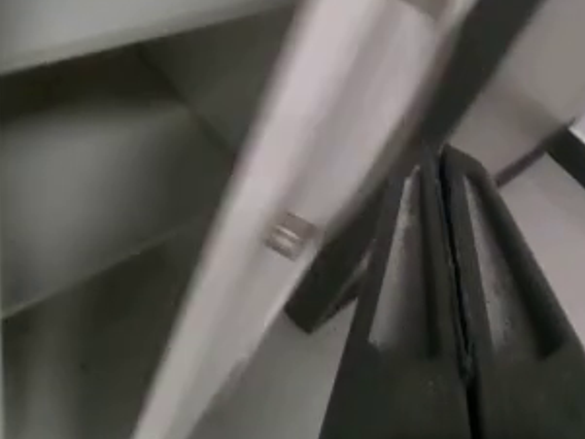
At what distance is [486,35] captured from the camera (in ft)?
1.719

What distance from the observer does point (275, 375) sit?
0.807m

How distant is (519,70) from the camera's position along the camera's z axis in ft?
1.965

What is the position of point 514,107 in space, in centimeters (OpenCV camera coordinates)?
(25.3, -12.8, 69.9)

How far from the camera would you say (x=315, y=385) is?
2.671 ft

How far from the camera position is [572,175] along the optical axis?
1.234 meters

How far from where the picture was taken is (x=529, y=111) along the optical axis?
2.581 ft

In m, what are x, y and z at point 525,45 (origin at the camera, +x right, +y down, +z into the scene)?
(0.207, -0.155, 0.539)

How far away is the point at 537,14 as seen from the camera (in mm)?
499

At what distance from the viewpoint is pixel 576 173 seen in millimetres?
1229

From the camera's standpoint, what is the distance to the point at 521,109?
73.5 centimetres
